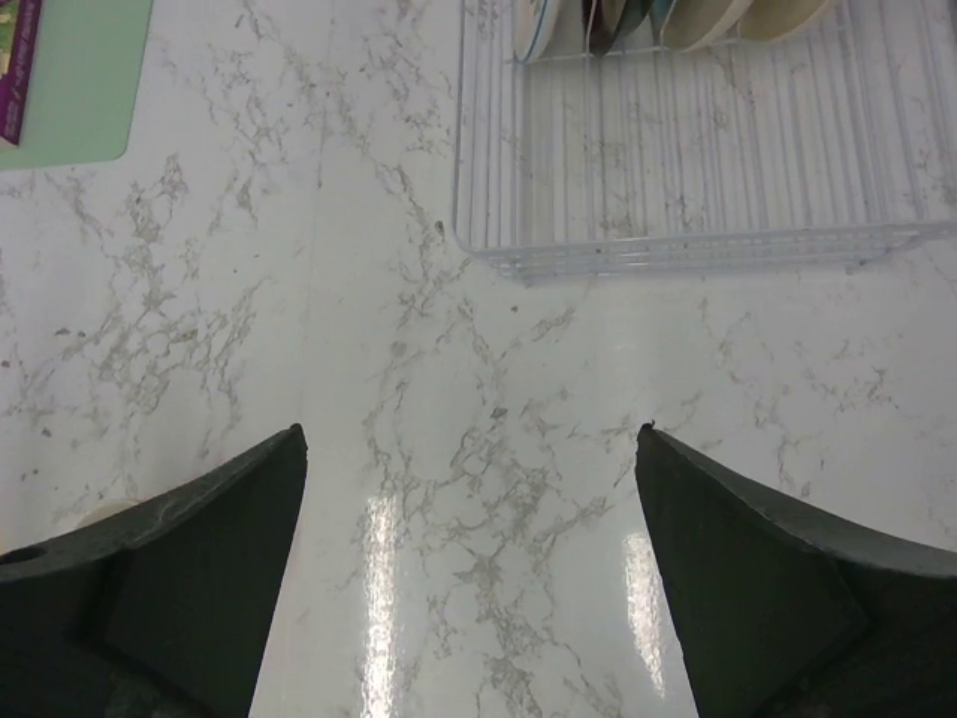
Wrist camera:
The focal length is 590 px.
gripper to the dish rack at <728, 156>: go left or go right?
right

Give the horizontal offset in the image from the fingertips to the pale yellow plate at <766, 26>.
21.5 cm right

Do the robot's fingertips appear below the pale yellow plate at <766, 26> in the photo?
yes

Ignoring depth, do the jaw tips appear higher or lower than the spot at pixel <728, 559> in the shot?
higher

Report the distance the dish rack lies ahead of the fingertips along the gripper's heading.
around 33.5 cm

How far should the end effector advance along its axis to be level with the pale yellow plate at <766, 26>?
around 37.2 cm

